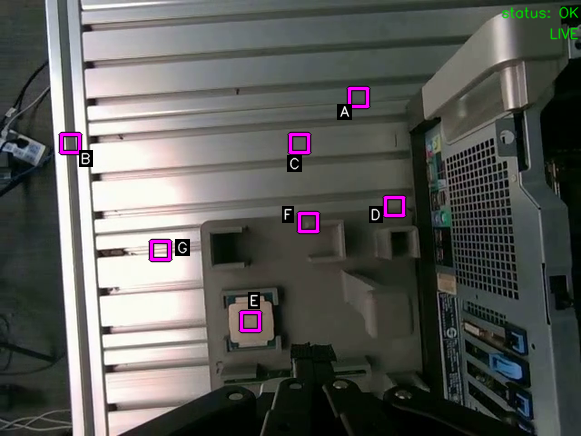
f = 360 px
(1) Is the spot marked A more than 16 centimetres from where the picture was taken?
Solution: yes
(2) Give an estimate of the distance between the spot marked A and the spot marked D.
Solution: 12.1 centimetres
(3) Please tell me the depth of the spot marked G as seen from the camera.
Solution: 37.2 centimetres
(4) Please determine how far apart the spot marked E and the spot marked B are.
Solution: 26.2 centimetres
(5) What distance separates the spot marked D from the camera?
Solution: 37.5 centimetres
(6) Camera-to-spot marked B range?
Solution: 37.2 centimetres
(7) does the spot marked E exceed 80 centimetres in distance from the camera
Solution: no
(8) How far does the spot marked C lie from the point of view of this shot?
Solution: 37.5 centimetres
